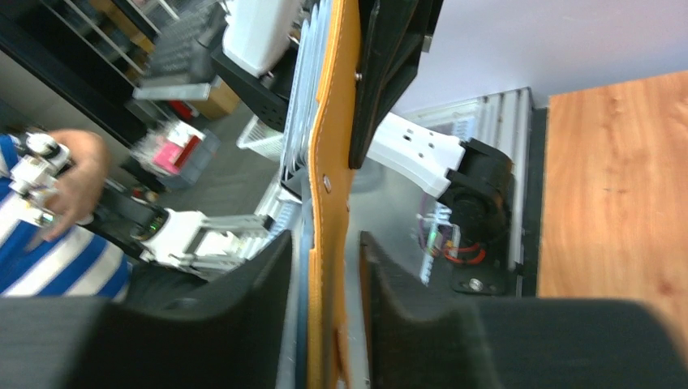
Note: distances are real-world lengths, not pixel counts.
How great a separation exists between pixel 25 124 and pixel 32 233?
3.653 meters

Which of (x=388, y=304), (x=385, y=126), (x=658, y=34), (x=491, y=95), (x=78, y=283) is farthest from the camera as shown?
(x=78, y=283)

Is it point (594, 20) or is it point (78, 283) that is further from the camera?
point (78, 283)

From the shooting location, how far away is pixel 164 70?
2.137 ft

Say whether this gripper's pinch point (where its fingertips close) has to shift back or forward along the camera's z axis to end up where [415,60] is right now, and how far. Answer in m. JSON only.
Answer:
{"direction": "forward", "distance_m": 0.049}

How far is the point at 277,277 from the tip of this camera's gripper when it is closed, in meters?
0.039

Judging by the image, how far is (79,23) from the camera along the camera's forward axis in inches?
145.90

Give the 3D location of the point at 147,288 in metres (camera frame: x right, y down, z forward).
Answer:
(-0.495, 0.245, 0.886)

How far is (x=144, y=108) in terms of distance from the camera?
161.36 inches

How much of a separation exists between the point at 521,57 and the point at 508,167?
0.996 feet

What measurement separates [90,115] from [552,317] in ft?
14.937

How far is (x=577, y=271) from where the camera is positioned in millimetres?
408

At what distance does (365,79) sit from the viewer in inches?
6.12

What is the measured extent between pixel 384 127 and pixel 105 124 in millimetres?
4264

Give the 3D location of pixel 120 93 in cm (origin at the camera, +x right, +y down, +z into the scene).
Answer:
(-250.2, -112.5, 392.9)

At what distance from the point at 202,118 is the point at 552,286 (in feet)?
14.901

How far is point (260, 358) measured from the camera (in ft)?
0.303

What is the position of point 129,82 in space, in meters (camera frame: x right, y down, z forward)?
(-2.458, -1.284, 4.023)

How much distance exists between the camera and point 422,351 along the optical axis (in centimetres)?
5.0

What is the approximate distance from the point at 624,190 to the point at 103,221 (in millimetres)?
1050

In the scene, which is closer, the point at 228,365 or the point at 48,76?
the point at 228,365

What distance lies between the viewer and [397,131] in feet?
1.357

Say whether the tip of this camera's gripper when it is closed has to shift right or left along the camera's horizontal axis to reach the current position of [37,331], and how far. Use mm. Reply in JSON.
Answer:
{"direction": "left", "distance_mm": 22}

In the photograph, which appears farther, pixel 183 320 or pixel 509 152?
pixel 509 152

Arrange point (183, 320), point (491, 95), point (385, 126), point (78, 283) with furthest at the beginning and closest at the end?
point (78, 283) → point (491, 95) → point (385, 126) → point (183, 320)

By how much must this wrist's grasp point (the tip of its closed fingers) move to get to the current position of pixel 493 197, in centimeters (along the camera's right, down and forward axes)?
(17.7, -1.4, 24.0)

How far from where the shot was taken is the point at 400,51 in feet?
0.585
